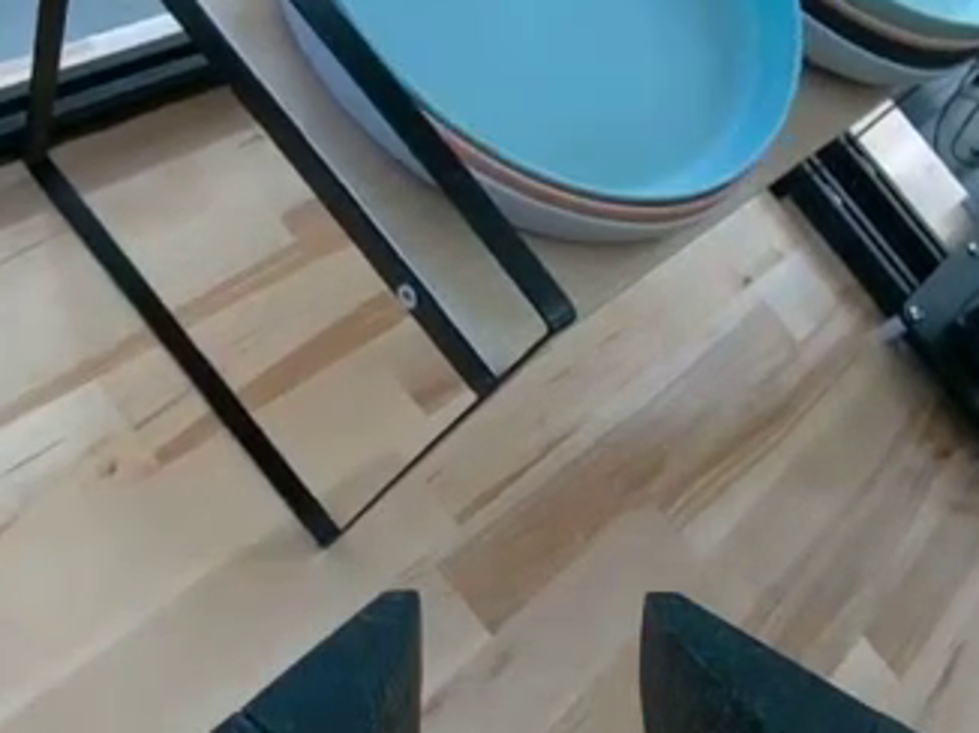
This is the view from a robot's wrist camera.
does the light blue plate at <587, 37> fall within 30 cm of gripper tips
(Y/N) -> Y
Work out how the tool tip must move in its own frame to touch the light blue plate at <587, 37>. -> right: 3.1 cm, up: 7.9 cm, forward: 24.6 cm
